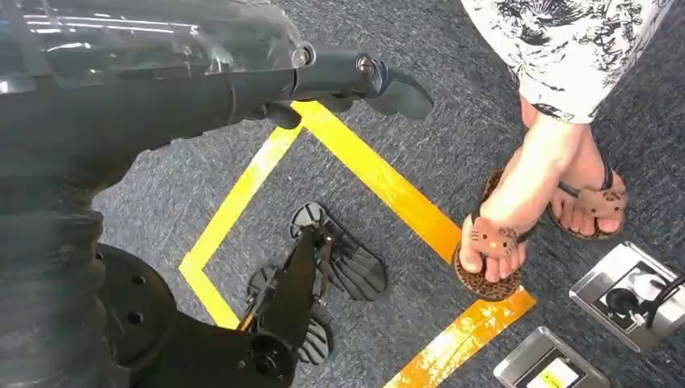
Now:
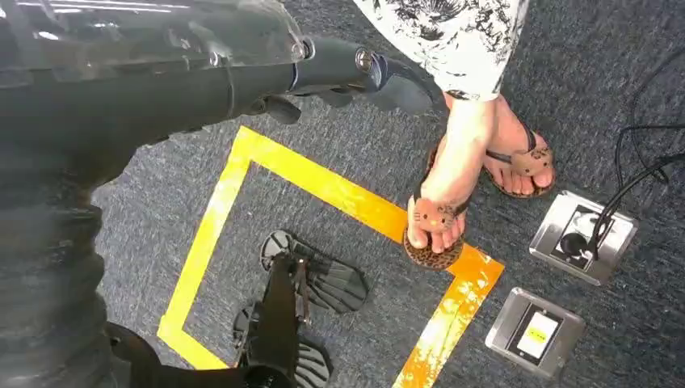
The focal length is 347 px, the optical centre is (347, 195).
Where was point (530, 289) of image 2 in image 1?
[558, 333]
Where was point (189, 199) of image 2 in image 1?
[236, 149]
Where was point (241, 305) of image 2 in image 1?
[261, 263]
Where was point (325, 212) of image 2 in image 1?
[364, 197]
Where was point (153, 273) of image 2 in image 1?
[187, 211]
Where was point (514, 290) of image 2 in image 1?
[539, 329]
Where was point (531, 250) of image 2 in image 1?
[571, 293]
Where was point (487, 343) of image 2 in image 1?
[495, 373]
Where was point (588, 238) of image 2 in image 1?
[642, 299]
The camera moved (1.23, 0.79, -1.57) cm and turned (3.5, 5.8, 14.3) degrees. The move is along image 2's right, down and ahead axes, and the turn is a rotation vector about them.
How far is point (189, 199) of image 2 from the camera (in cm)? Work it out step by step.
Match in image 1: (236, 149)
Lens distortion: small
Without the rotation = (236, 149) rotated by (-3.5, -5.8, -14.3) degrees = (191, 203)
Disparity in y = 203 - 199 = 4 px, too small to triangulate
Estimated depth ≈ 66.1 cm
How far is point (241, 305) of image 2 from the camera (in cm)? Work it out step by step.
Match in image 1: (261, 263)
Lens distortion: small
Without the rotation = (261, 263) rotated by (-3.5, -5.8, -14.3) degrees = (245, 312)
Disparity in y = 312 - 305 = 7 px, too small to triangulate
Estimated depth ≈ 62.4 cm
